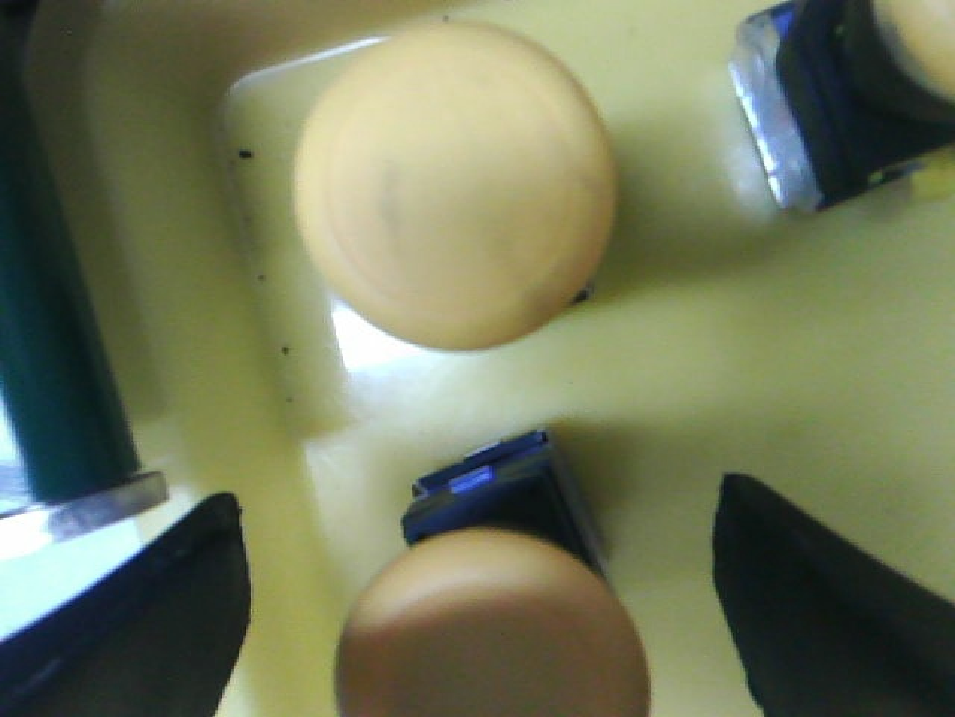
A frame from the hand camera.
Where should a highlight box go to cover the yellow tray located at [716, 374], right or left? Right
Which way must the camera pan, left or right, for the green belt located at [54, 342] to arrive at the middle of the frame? Left
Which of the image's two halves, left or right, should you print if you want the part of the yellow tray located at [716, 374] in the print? Right
